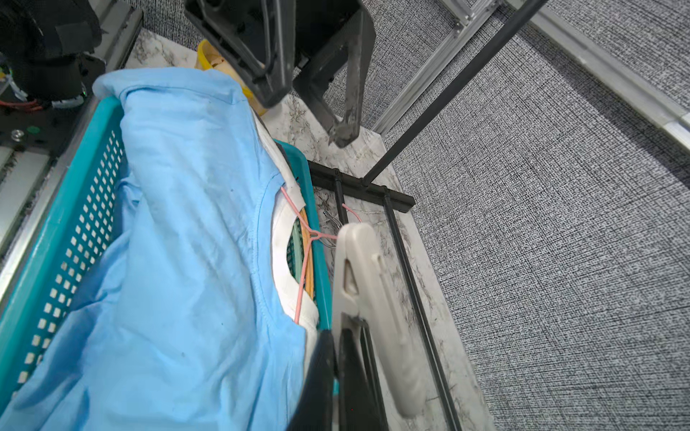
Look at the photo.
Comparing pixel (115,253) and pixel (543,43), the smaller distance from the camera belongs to pixel (115,253).
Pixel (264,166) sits 306 mm from the camera.
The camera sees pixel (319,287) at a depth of 304 mm.
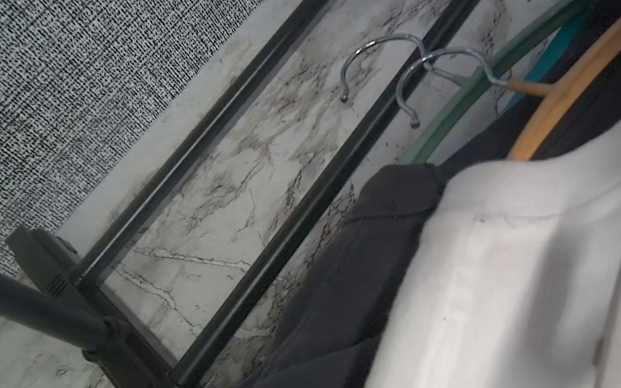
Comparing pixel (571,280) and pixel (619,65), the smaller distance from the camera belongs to pixel (571,280).
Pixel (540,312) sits 126 mm from the camera.
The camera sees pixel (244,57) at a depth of 526 mm.
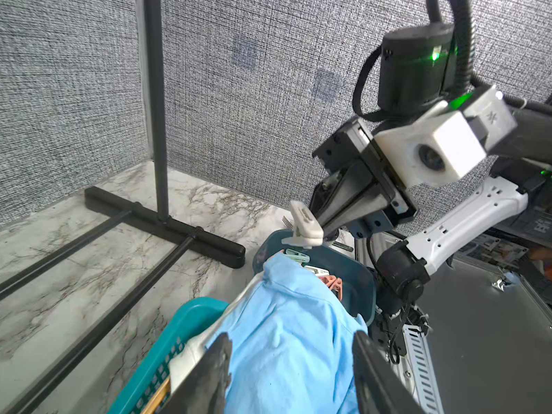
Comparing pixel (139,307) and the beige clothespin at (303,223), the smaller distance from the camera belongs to the beige clothespin at (303,223).
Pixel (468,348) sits 458 mm from the camera.
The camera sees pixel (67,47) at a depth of 508 mm.
